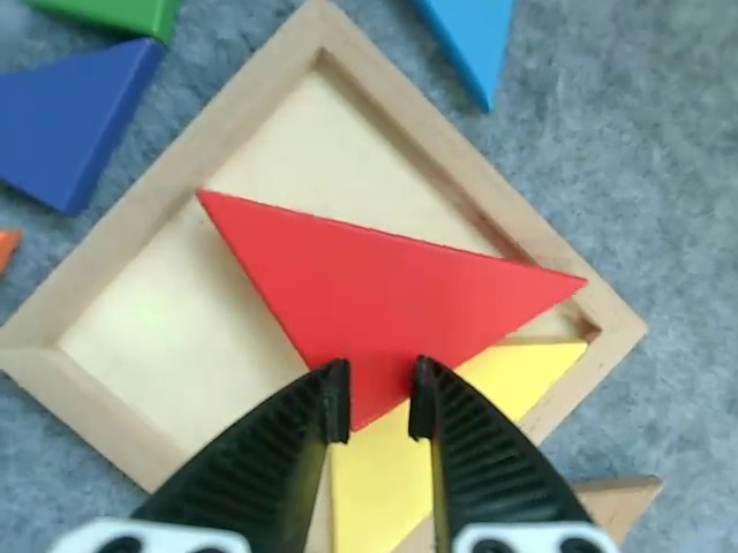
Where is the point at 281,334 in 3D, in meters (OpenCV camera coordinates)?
(-0.027, 0.015, 0.138)

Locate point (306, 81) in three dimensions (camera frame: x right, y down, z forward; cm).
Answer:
(-1.9, -5.0, 13.2)

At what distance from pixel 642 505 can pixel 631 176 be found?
0.089 metres

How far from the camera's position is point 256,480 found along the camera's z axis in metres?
0.085

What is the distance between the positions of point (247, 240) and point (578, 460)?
0.109m

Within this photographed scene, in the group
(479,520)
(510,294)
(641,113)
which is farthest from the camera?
(641,113)

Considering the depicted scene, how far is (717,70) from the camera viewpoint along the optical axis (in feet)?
0.469

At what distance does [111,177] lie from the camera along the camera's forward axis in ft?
0.442

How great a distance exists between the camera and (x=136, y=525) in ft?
0.237

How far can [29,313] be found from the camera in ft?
0.419

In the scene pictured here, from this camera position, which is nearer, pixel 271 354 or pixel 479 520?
pixel 479 520

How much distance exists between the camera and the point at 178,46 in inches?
5.24

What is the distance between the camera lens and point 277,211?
0.385 feet

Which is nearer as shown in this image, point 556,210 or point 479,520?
point 479,520

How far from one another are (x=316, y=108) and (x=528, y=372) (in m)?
0.087

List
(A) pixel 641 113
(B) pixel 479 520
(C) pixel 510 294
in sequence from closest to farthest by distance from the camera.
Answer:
(B) pixel 479 520 → (C) pixel 510 294 → (A) pixel 641 113

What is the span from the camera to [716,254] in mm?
146

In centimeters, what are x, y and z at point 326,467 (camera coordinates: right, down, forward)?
(-1.5, 5.0, 13.7)

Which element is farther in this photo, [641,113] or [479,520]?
[641,113]

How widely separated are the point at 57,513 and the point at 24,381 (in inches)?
1.56

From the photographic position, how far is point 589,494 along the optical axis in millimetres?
140

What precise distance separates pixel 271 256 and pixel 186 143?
0.119 feet

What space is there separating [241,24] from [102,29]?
3.4 centimetres
